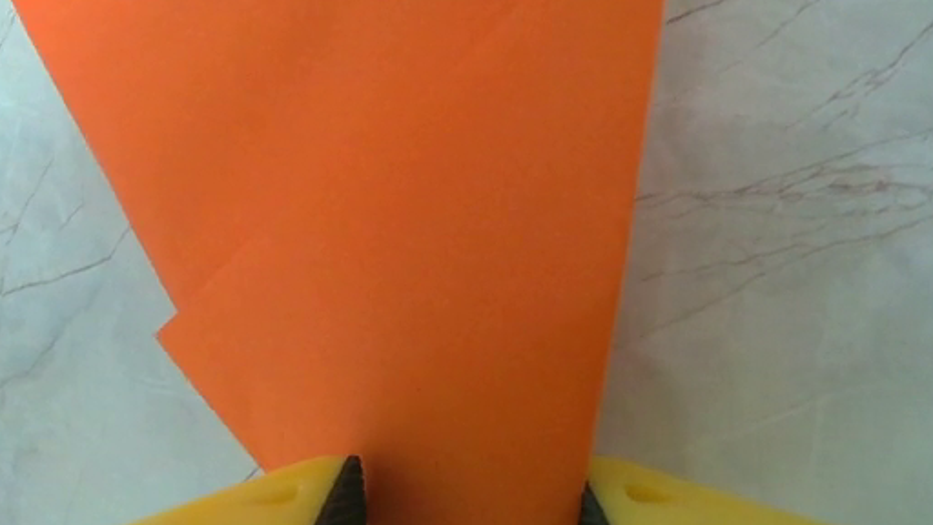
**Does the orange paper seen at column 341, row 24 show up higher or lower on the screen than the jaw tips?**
The orange paper seen at column 341, row 24 is higher in the image.

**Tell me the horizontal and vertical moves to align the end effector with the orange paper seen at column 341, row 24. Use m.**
0.019 m left and 0.050 m up should do it.

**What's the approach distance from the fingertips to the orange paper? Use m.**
Close to 0.050 m.

